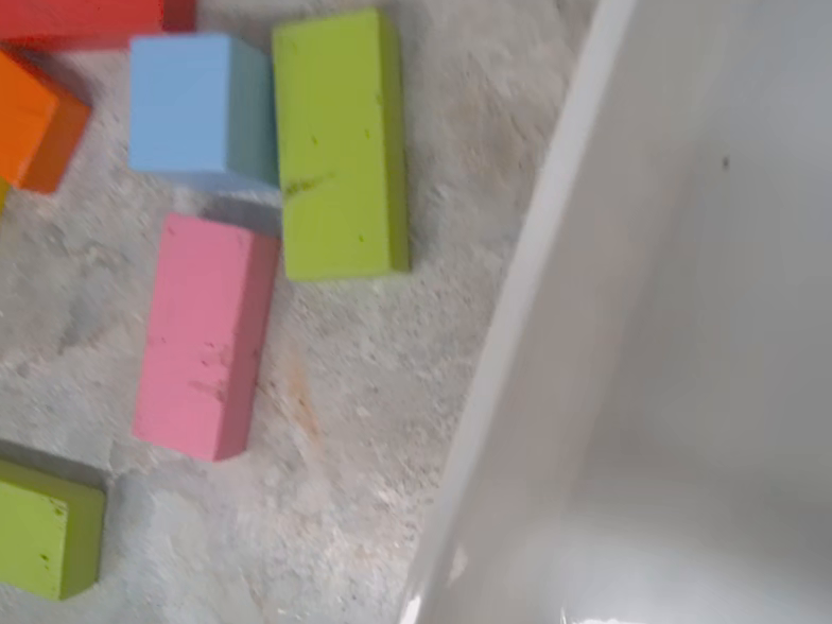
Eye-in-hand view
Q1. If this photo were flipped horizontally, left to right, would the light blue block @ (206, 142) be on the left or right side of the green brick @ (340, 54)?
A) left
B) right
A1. B

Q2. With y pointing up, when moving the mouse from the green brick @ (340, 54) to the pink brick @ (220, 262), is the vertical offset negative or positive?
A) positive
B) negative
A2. B

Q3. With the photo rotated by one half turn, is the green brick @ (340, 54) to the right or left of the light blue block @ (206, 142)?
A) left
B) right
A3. A

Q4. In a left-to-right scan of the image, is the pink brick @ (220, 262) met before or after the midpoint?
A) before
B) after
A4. A

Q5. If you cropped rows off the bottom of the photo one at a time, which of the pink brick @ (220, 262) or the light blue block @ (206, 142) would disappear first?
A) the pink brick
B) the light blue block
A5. A

